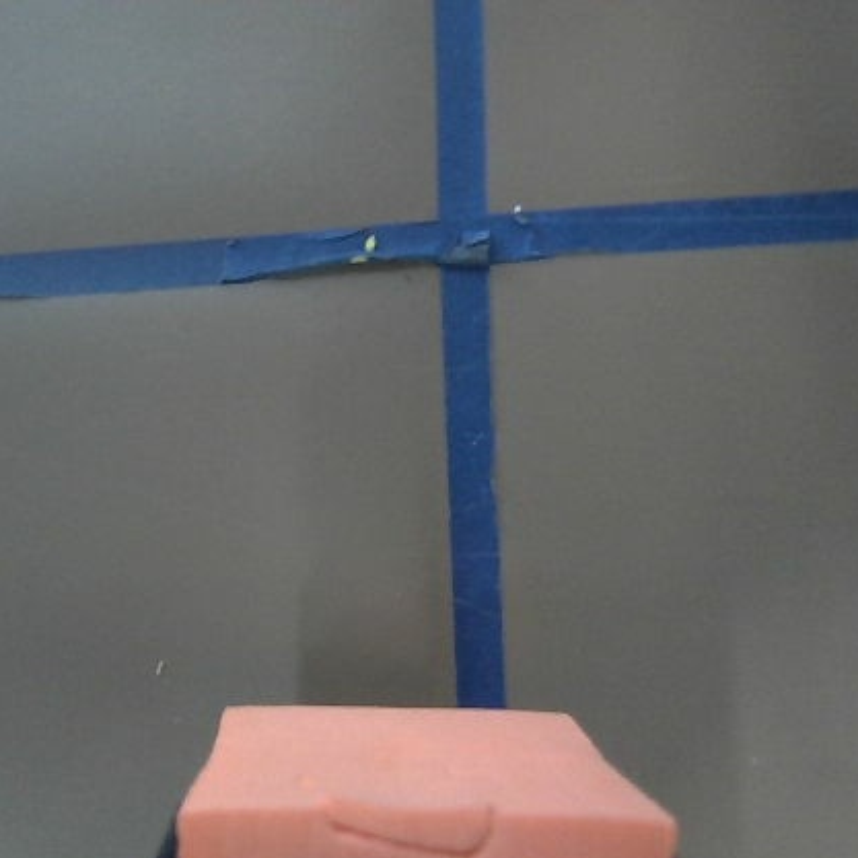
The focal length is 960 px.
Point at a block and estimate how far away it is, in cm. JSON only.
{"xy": [369, 848], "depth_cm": 11.0}
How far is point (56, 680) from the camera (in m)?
0.20
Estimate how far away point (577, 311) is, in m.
0.19
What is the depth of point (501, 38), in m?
0.19
